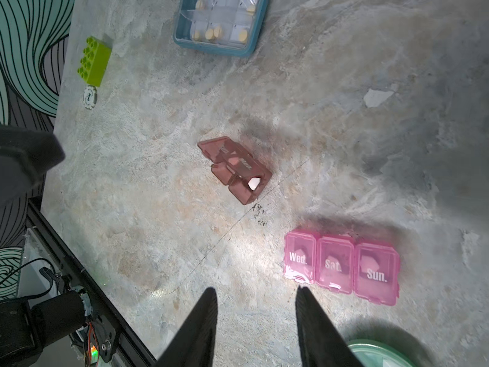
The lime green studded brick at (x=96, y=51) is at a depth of 33 centimeters.
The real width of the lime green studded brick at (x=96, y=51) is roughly 4 centimeters.
